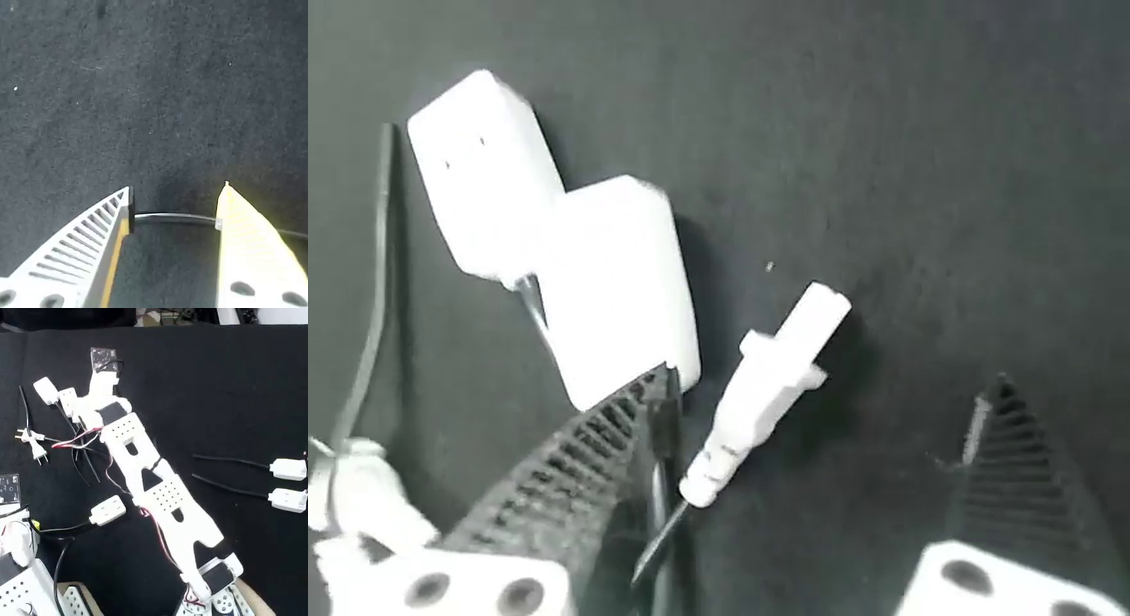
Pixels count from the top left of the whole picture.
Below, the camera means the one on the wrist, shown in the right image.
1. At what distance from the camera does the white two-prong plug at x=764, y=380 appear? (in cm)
12.1 centimetres
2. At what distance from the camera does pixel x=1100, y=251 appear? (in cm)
11.8 centimetres
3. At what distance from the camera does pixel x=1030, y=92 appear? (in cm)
12.6 centimetres
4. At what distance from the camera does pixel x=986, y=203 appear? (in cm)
12.6 centimetres
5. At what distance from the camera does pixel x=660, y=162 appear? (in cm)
15.2 centimetres
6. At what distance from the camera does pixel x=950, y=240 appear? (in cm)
12.7 centimetres
